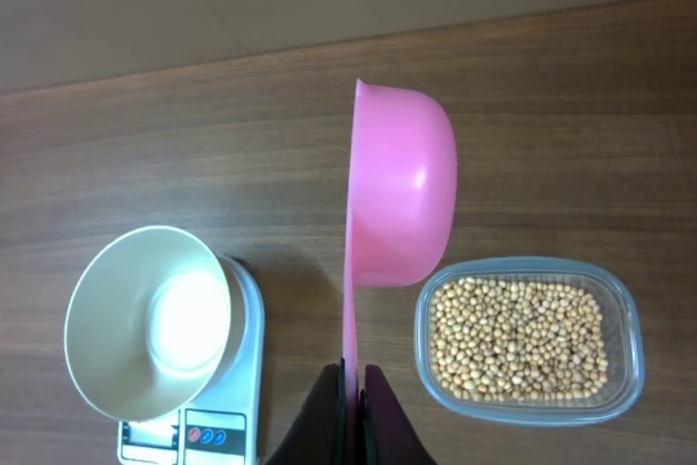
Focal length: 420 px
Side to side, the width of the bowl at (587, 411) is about 15.9 cm.
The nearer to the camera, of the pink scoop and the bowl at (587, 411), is the pink scoop.
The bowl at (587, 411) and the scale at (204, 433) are 33.9 cm apart.
